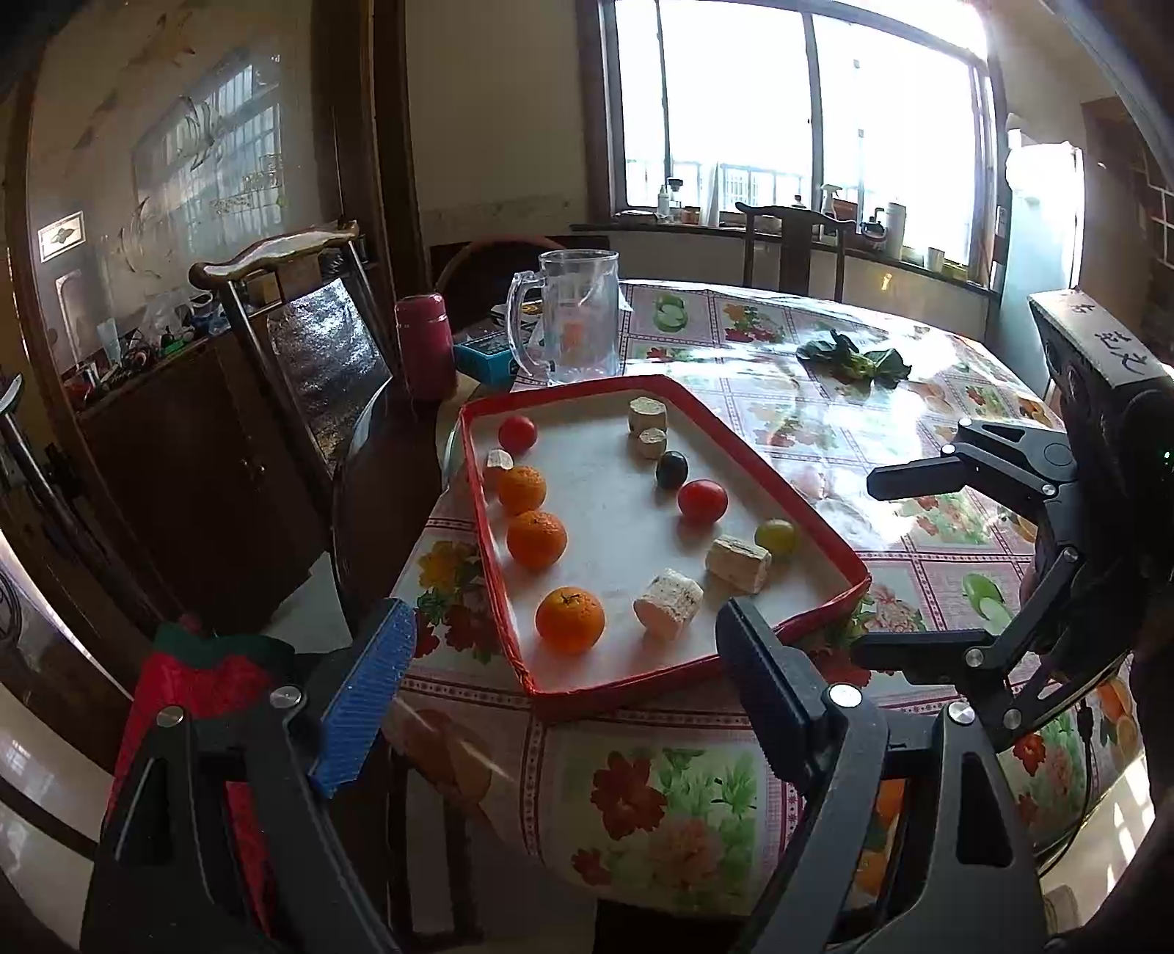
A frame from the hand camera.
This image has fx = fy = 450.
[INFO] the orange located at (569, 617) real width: 3.4 cm
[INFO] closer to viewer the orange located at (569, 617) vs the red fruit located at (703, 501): the orange
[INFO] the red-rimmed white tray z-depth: 30.3 cm
